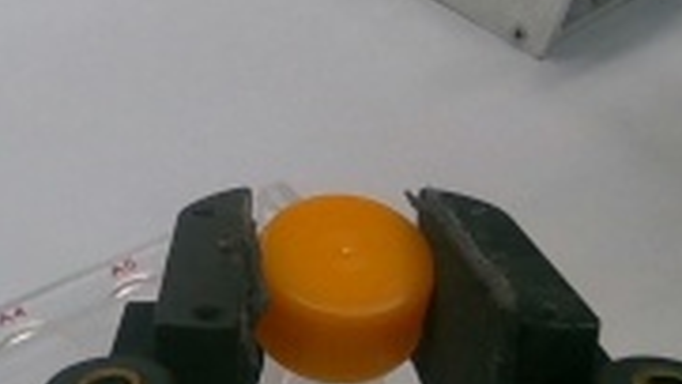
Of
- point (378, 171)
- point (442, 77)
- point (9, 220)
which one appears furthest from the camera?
point (442, 77)

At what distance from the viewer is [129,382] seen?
7.1 cm

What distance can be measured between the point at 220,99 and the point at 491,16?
13.7cm

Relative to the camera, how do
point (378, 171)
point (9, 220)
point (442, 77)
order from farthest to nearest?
point (442, 77) > point (378, 171) > point (9, 220)

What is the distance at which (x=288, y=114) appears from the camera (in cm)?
32.4

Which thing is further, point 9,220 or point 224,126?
point 224,126

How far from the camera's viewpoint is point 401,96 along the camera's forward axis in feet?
1.13

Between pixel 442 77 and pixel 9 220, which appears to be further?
pixel 442 77

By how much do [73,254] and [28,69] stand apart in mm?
105

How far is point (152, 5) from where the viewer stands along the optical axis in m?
0.37

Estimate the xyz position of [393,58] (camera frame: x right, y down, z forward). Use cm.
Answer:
(2.1, -5.7, 36.3)

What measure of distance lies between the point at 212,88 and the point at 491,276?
0.851 ft

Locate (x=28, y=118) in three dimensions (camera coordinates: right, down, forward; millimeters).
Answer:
(-118, -28, 301)

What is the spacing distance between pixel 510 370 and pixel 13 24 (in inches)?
12.71

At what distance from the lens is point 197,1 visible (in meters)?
0.38

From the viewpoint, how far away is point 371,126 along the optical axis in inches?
12.82

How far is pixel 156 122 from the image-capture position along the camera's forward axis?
1.017 feet

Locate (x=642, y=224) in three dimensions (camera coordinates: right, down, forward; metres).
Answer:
(0.106, 0.012, 0.305)

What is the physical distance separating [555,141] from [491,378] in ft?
0.88

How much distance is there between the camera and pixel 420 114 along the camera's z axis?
335mm

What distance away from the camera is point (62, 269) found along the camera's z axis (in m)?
0.25

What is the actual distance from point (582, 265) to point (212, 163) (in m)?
0.13
